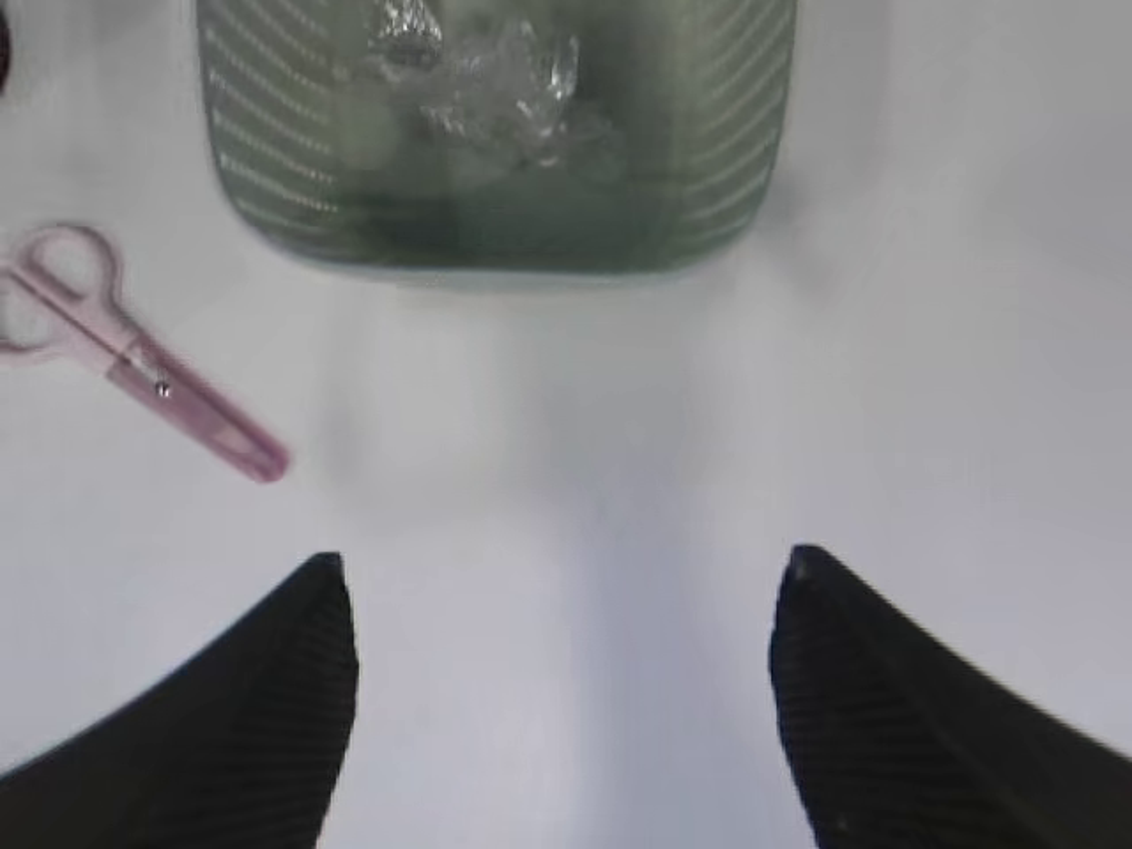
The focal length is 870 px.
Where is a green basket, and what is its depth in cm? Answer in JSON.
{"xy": [708, 177], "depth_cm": 28.2}
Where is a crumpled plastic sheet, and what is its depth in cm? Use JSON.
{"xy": [467, 73], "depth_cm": 31.1}
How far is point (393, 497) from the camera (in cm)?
30.9
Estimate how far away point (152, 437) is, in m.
0.309
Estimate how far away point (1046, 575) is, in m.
0.310
